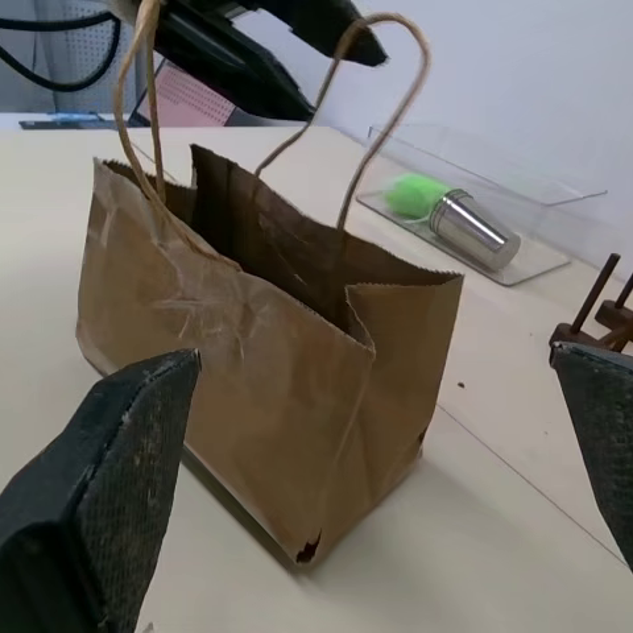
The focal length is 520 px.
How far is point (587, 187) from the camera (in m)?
0.621
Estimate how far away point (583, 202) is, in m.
0.626
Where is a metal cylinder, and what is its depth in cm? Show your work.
Pixel: (463, 223)
Opposite edges: (438, 202), (509, 262)
Apparent size = √((509 - 438)² + (262 - 202)²) = 93 px
Physical size ≈ 10.1 cm
Distance from the camera = focal length · physical size / apparent size = 520 · 10.1 / 93 = 56.5 cm
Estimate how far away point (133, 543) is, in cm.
7.0
